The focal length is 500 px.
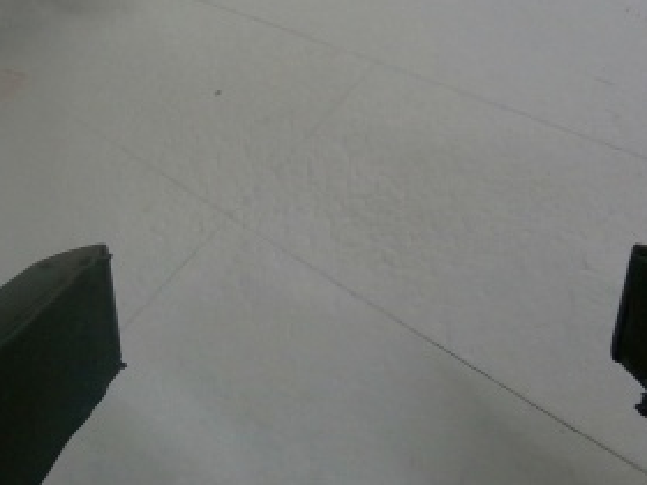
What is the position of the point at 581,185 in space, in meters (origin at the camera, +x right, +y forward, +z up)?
(0.084, 0.163, 0.018)

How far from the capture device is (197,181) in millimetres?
190

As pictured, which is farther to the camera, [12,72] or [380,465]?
[12,72]

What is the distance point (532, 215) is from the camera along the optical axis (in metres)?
0.16

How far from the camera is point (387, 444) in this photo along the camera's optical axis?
0.13m

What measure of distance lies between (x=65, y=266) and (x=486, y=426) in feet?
0.35

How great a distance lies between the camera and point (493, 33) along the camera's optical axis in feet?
0.68

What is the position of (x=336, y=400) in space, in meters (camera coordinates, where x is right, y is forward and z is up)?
(0.003, 0.140, -0.044)

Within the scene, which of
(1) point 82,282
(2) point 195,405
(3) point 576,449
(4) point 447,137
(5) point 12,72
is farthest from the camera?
(5) point 12,72

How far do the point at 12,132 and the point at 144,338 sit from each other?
13.2 centimetres

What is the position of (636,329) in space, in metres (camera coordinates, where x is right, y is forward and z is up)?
(0.055, 0.088, -0.015)

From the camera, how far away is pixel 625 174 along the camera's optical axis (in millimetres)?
163

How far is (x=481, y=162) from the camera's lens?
174 millimetres

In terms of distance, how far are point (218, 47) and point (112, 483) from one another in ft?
0.60

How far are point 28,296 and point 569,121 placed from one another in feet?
0.58

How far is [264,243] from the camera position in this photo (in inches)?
6.72

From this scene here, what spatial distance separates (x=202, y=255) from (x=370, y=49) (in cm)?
11.5

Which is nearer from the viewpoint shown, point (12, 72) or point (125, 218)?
point (125, 218)

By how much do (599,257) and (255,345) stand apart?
10.6 centimetres

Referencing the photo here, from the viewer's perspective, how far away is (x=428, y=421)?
0.13m

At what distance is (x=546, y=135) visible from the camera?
0.577 ft

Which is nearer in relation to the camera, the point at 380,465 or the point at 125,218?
the point at 380,465

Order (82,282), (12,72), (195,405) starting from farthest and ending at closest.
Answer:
(12,72), (195,405), (82,282)
